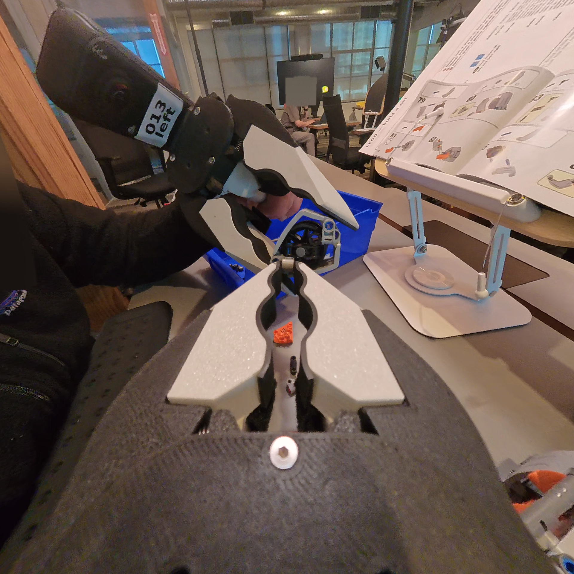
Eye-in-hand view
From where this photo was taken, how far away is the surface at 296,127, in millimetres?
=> Around 3940 mm
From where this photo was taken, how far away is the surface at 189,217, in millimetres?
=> Around 198 mm
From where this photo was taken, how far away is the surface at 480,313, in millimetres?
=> Around 339 mm
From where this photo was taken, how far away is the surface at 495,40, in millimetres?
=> Around 323 mm
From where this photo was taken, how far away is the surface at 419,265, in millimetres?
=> Around 434 mm
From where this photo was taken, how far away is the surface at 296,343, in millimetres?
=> Around 331 mm
